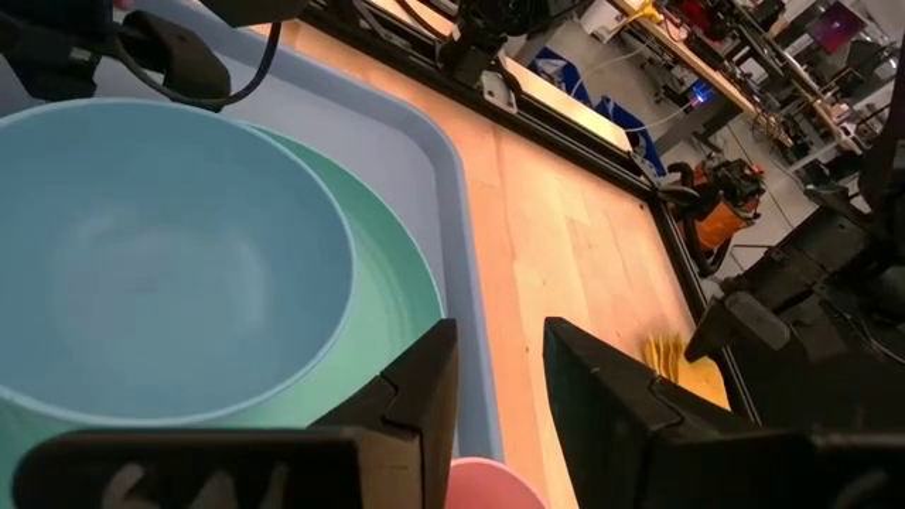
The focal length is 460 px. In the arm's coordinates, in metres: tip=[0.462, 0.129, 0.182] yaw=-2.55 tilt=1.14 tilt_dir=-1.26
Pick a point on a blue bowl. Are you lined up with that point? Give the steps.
Blue bowl: at (177, 255)
Where the gripper would land if lowered vertically: (283, 498)
Offset right in the picture ~ -0.090 m
Offset up in the picture ~ 0.100 m
Picture right, in the arm's axes = (cos(yaw), sin(yaw)) = (cos(-2.55), sin(-2.55)) = (-0.830, -0.558)
Picture up, in the arm's axes = (-sin(yaw), cos(yaw)) = (0.558, -0.830)
Move = offset right * picture right + offset up * picture up = -0.090 * (-0.830, -0.558) + 0.100 * (0.558, -0.830) = (0.131, -0.033) m
Target = tip + move = (0.462, 0.129) + (0.131, -0.033) = (0.593, 0.096) m
Distance to move = sqrt(0.131**2 + (-0.033)**2) = 0.135 m
Lined up (within 0.02 m)? 0.135 >= 0.02, so no
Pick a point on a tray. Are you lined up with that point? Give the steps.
Tray: at (313, 103)
Where the gripper would land if lowered vertically: (283, 498)
Offset right in the picture ~ -0.053 m (as if seen from straight overhead; perspective puts the point's pixel right of the landing spot)
Offset up in the picture ~ 0.299 m
Picture right, in the arm's axes = (cos(yaw), sin(yaw)) = (cos(-2.55), sin(-2.55)) = (-0.830, -0.558)
Picture up, in the arm's axes = (-sin(yaw), cos(yaw)) = (0.558, -0.830)
Move = offset right * picture right + offset up * picture up = -0.053 * (-0.830, -0.558) + 0.299 * (0.558, -0.830) = (0.211, -0.219) m
Target = tip + move = (0.462, 0.129) + (0.211, -0.219) = (0.673, -0.090) m
Distance to move = sqrt(0.211**2 + (-0.219)**2) = 0.304 m
Lined up (within 0.02 m)? 0.304 >= 0.02, so no
